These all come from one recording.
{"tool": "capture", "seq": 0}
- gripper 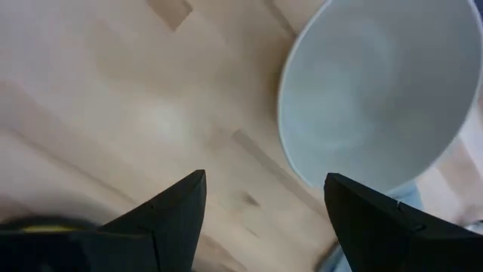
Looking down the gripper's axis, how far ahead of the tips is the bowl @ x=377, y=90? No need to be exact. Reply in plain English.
Roughly 20 cm.
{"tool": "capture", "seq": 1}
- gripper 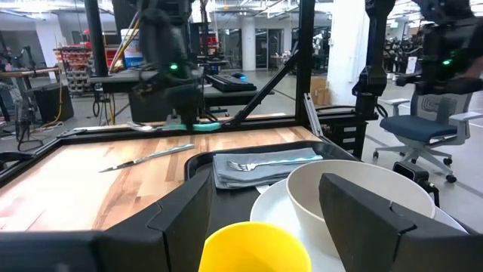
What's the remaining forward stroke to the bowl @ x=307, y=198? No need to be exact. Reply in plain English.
Estimated 23 cm.
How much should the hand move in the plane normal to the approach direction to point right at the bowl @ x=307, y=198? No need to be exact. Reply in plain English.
You'd go 9 cm right and 16 cm down.
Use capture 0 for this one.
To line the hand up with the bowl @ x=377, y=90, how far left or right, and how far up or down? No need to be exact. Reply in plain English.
Move 15 cm right and 1 cm up.
